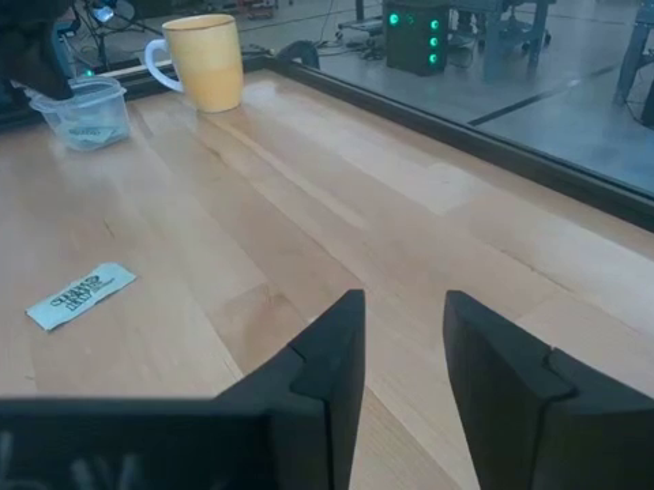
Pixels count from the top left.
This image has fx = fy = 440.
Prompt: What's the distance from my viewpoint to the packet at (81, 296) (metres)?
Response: 0.317

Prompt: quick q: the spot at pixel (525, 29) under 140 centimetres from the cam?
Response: Nope.

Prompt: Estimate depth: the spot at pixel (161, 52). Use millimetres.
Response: 563

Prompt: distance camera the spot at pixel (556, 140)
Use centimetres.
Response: 239.3

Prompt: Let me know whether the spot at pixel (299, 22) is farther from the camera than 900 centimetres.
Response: Nope.

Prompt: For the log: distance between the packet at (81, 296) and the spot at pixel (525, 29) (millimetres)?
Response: 3706

